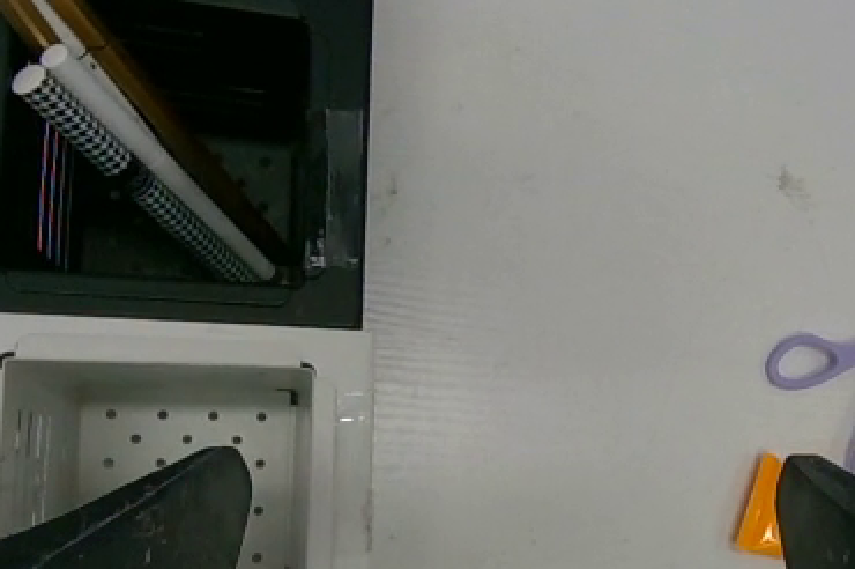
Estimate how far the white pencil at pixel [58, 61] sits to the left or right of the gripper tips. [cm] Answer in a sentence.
Seen from the wrist camera, the white pencil at pixel [58, 61] is offset from the fingertips by 11.8 cm to the left.

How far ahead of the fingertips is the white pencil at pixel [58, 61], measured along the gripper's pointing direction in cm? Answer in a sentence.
Looking down the gripper's axis, the fingertips are behind the white pencil at pixel [58, 61] by 12.0 cm.

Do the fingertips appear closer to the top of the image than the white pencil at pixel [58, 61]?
No.

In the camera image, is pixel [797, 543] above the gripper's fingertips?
No.

